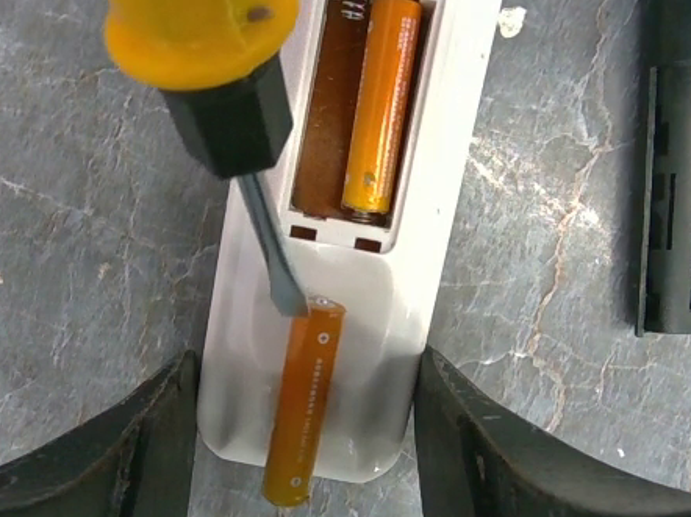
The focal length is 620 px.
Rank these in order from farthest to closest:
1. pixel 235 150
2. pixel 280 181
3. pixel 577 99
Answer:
pixel 577 99
pixel 280 181
pixel 235 150

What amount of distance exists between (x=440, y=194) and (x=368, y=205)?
15 millimetres

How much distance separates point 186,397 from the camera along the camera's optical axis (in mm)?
125

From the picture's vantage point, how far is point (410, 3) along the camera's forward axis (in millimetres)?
122

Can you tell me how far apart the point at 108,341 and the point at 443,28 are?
10.5 centimetres

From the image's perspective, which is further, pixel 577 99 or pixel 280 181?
pixel 577 99

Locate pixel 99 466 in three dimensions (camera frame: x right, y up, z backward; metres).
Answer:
(-0.033, -0.028, -0.079)

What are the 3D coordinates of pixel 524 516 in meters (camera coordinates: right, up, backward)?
(0.021, -0.030, -0.071)

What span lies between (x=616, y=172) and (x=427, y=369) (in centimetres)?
6.6

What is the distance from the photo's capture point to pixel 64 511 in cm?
6.4

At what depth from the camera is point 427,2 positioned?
124 millimetres

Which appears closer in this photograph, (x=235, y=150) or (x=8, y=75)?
(x=235, y=150)

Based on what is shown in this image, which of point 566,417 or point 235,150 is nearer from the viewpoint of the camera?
point 235,150

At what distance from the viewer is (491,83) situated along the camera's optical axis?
145 mm

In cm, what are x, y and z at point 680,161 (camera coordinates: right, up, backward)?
(7.4, 2.1, -13.8)

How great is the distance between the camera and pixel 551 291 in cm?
15.1

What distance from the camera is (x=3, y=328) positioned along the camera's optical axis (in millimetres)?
146

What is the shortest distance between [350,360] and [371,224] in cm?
2.9

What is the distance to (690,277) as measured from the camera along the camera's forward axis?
0.14m

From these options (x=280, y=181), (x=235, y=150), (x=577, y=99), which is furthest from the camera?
(x=577, y=99)

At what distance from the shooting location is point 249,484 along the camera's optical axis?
154mm

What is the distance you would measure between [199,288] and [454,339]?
6.4 centimetres
